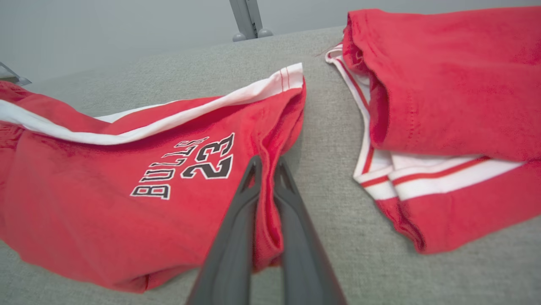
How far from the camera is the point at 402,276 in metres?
0.098

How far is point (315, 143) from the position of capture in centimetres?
14.9

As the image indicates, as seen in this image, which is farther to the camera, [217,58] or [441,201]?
[217,58]

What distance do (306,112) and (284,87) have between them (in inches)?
1.15

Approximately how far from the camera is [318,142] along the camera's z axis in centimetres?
15.0

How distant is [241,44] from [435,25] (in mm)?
207

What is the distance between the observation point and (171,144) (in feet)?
0.520

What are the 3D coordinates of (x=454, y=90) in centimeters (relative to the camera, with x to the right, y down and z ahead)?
(11.1, -3.4, 12.0)

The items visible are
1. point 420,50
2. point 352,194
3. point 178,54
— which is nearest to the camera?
point 352,194

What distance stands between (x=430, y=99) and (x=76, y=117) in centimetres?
26.3

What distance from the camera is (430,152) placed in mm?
113

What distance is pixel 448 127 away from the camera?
108 millimetres

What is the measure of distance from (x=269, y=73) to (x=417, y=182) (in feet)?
0.530

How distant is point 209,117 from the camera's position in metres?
0.162

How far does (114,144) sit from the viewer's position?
0.511 ft

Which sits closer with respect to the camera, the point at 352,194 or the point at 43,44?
the point at 352,194

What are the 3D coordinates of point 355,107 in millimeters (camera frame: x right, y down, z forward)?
(68, -32, 164)

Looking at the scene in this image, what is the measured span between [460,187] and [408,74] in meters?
0.071

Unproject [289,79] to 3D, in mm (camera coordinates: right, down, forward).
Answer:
(15, -50, 152)

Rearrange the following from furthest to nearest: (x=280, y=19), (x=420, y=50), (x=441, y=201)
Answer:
1. (x=280, y=19)
2. (x=420, y=50)
3. (x=441, y=201)

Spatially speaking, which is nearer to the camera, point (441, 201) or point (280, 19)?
point (441, 201)

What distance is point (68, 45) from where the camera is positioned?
65.6cm

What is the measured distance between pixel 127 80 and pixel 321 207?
0.908 feet
